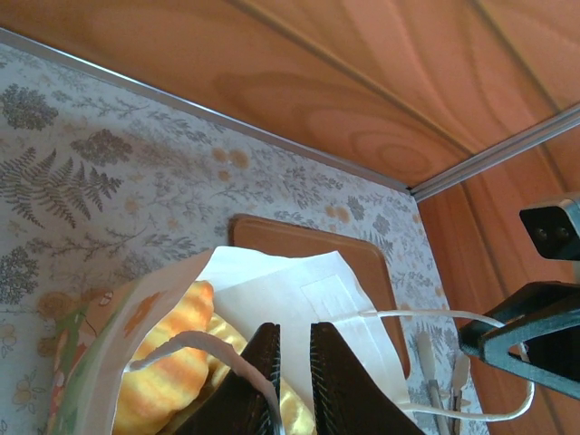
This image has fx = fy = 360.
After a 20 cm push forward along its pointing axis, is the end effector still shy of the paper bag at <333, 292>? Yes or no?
No.
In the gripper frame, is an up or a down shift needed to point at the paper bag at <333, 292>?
down
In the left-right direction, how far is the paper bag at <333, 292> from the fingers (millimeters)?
28 to the right
